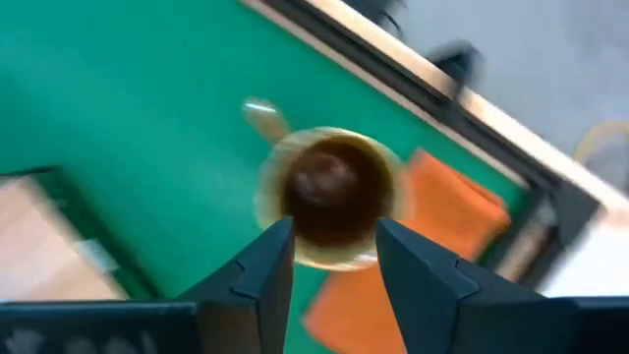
Which of the gripper's sides, right or left, faces away from the handle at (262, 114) from the wrist camera's view? right
With image rows numbered from the top starting at zero, is the row number of the mug smaller than that of the handle? no
